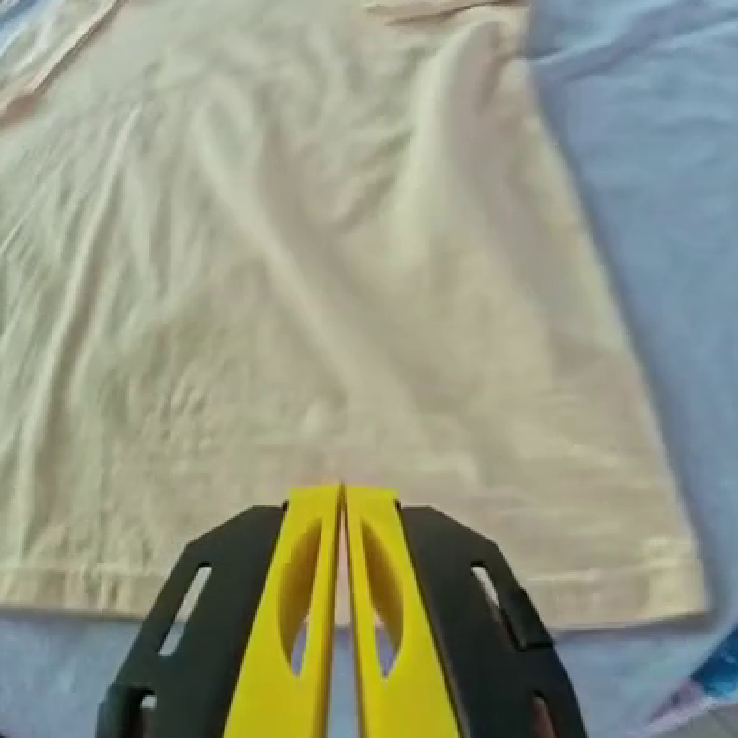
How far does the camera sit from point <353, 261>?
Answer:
approximately 27.3 centimeters
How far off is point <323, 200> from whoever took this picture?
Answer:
approximately 29.6 centimeters
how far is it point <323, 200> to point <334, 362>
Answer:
approximately 10.5 centimeters
